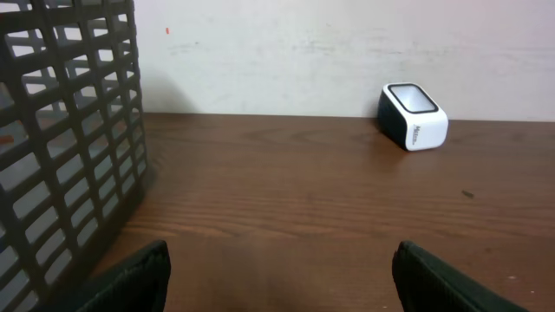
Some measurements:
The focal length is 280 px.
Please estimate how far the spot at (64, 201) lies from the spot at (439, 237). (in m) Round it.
0.38 meters
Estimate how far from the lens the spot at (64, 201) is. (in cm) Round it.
21 centimeters
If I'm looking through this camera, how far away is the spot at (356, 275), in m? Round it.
0.28 meters
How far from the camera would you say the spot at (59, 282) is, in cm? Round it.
22 centimeters
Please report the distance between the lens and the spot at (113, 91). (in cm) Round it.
26 centimeters
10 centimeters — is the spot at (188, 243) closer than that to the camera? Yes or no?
no
